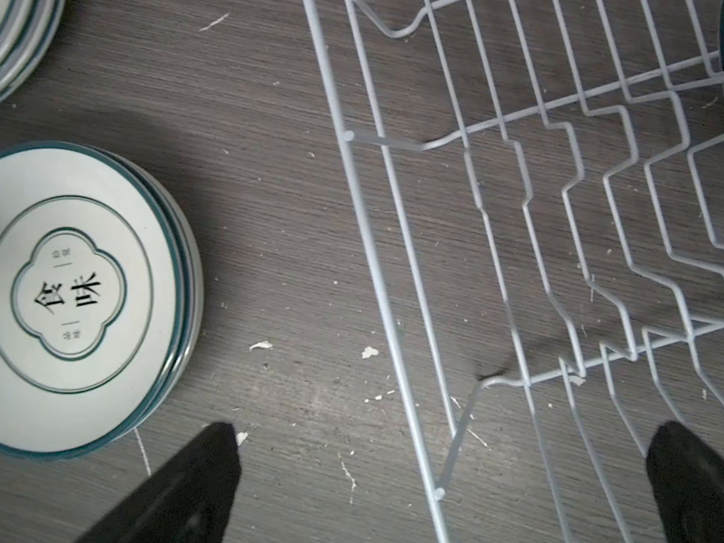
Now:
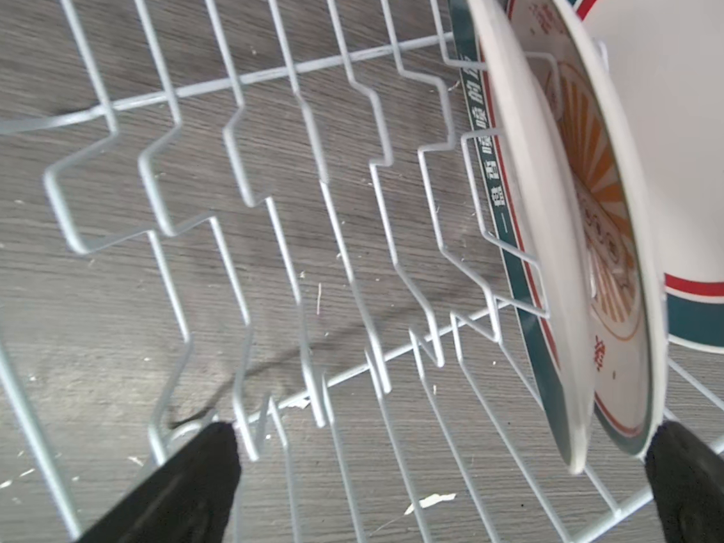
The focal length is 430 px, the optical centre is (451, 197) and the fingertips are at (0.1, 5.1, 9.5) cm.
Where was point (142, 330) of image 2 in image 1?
[463, 297]
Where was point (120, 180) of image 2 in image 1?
[456, 186]
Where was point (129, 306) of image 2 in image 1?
[457, 278]
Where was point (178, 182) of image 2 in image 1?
[492, 188]
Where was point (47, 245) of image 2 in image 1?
[413, 230]
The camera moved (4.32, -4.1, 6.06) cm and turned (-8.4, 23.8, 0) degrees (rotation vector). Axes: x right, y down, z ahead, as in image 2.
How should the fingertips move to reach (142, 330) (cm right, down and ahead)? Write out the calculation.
Match in image 1: (463, 297)
Lens distortion: small
Without the rotation = (463, 297) rotated by (8.4, -23.8, 0) degrees = (277, 237)
Shift in x = 277 - 142 = 135 px
Pixels from centre = 277 - 451 = -174 px
Depth = (focal length * move right - pixels from centre * move ahead) / shift = (430 * 4.32 - (-174) * 6.06) / 135 = (1857.6 - (-1054.44)) / 135 = 2912.04 / 135 = 21.6 cm
Right of the camera ≈ -15.5 cm
Down from the camera ≈ 6.3 cm
Offset = (right, down, depth) - fingertips = (-15.5, 6.3, 21.6) - (0.1, 5.1, 9.5) = (-15.6, 1.2, 12.1) cm
Is that point where the fingertips would close? no
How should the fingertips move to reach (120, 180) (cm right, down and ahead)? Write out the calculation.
Match in image 1: (456, 186)
Lens distortion: small
Without the rotation = (456, 186) rotated by (8.4, -23.8, 0) degrees = (265, 117)
Shift in x = 265 - 120 = 145 px
Pixels from centre = 265 - 451 = -186 px
Depth = (focal length * move right - pixels from centre * move ahead) / shift = (430 * 4.32 - (-186) * 6.06) / 145 = (1857.6 - (-1127.16)) / 145 = 2984.76 / 145 = 20.6 cm
Right of the camera = (x - centre x) * depth / focal length = (120 - 451) * 20.6 / 430 = -15.9 cm
Down from the camera = (y - centre y) * depth / focal length = (180 - 197) * 20.6 / 430 = -0.8 cm
Offset = (right, down, depth) - fingertips = (-15.9, -0.8, 20.6) - (0.1, 5.1, 9.5) = (-16.0, -5.9, 11.1) cm
Is that point where the fingertips would close? no
